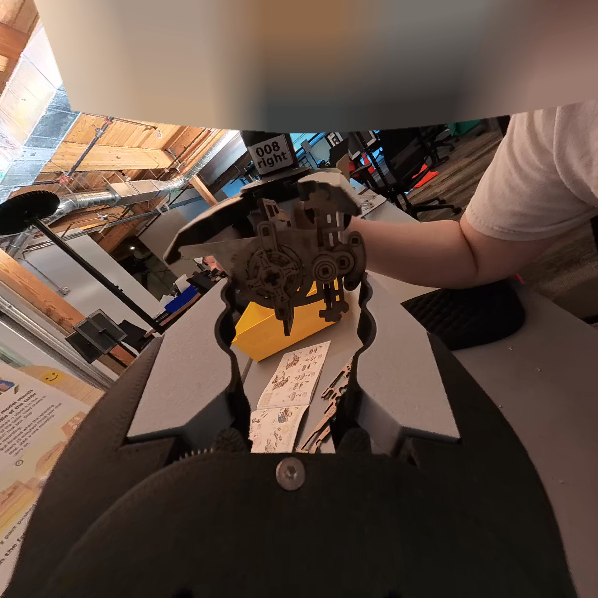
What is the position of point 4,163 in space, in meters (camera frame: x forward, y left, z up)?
(2.112, 2.479, 1.142)

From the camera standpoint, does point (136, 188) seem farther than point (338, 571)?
Yes

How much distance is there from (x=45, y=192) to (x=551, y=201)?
2310 mm

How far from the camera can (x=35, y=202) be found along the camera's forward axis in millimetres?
1546

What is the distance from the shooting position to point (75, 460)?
0.056m

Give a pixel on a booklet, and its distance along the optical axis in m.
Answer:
(294, 378), 0.508 m

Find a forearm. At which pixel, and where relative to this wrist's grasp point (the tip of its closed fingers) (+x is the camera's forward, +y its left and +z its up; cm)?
[420, 249], offset (17.9, -16.2, 5.1)

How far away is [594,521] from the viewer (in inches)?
6.61

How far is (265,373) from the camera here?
1.988 ft

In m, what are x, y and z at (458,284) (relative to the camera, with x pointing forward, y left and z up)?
(0.359, -0.228, 0.020)

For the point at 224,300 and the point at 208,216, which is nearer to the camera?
the point at 224,300

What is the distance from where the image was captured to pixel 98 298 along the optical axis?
4.738m

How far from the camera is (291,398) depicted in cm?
46.2

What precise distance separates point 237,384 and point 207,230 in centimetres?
14.9

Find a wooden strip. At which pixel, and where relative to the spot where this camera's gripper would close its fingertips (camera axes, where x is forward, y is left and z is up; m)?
(333, 388), offset (0.267, -0.058, -0.164)

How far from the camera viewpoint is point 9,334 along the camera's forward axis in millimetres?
3065

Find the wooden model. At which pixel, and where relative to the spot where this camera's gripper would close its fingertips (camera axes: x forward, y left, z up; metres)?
(291, 258), offset (-0.027, 0.003, 0.006)

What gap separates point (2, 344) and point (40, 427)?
160.91 inches

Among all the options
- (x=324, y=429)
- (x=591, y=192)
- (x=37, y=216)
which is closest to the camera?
(x=591, y=192)

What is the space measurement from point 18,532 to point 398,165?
2437 mm

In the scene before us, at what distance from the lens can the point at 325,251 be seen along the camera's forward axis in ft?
0.414
